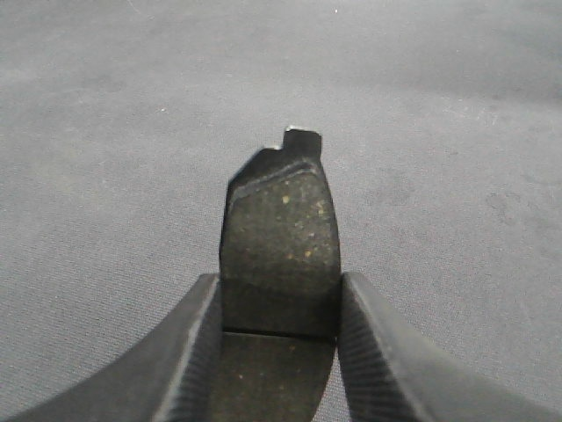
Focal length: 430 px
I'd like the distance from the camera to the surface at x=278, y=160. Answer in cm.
13.0 cm
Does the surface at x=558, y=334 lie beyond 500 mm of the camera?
nope
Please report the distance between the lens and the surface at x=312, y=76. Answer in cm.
61.0 cm
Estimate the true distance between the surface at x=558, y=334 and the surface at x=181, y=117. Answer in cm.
44.2 cm
